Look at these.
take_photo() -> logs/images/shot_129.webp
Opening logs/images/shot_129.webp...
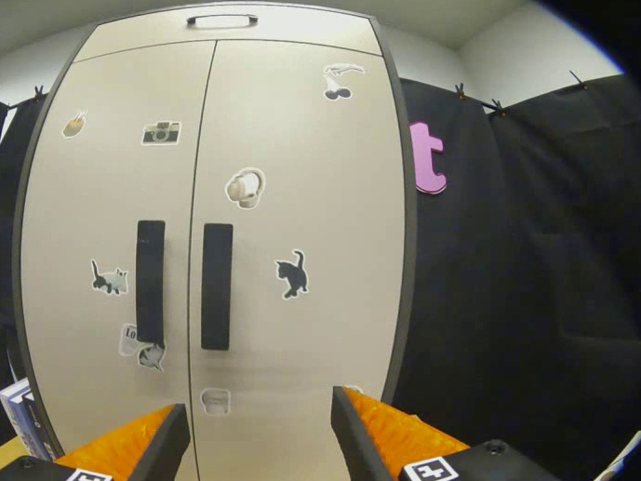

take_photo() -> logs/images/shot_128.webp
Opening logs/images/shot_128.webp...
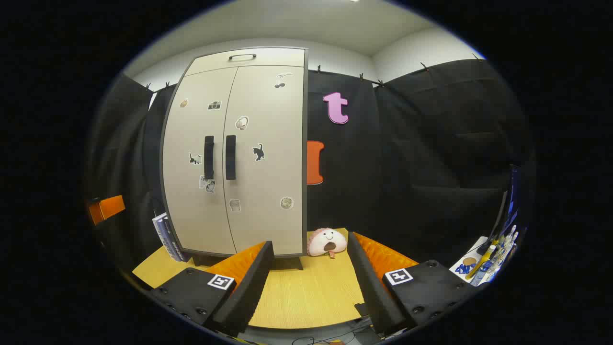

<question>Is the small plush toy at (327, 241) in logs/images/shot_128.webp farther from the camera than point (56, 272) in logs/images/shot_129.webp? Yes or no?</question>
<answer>Yes.</answer>
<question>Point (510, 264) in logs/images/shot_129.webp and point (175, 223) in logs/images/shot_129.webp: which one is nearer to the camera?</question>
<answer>point (175, 223) in logs/images/shot_129.webp</answer>
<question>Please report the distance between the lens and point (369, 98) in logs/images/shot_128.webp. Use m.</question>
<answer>1.084</answer>
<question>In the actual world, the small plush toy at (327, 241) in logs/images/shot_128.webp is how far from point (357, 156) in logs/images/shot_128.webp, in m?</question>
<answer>0.733</answer>
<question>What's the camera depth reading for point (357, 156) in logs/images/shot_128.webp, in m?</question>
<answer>1.109</answer>
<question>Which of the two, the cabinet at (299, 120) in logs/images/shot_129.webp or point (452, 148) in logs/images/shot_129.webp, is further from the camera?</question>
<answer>point (452, 148) in logs/images/shot_129.webp</answer>
